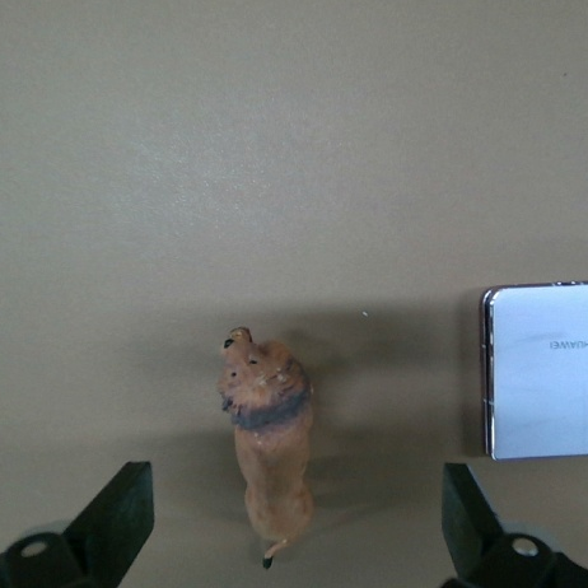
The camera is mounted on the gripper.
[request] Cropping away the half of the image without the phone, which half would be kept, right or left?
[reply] right
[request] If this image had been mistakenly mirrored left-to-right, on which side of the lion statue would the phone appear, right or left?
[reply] left
